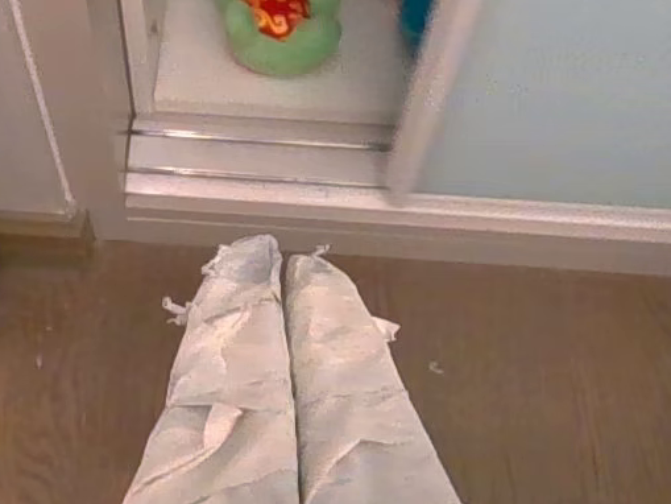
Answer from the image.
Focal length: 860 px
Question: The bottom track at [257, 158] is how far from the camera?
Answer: 78.1cm

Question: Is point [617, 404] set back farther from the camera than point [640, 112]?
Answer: yes

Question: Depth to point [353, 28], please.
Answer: 85.2cm

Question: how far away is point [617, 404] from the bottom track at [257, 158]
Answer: 38.1cm

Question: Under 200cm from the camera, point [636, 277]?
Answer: yes

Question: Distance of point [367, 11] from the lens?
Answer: 86.5cm

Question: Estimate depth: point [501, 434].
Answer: 75.5cm

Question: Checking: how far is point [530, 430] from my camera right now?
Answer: 76.1cm

